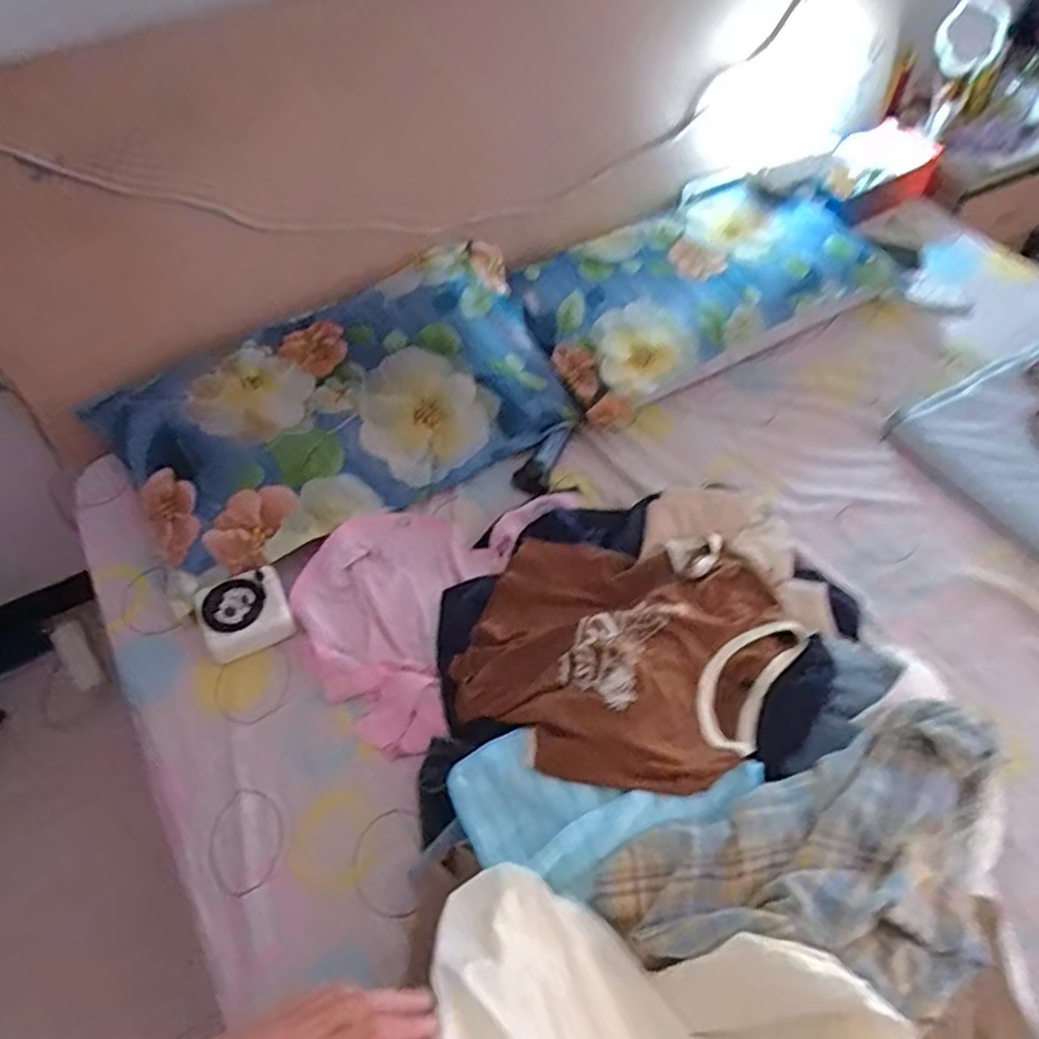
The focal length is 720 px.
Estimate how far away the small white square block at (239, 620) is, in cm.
103.3
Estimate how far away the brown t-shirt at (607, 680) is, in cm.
91.3
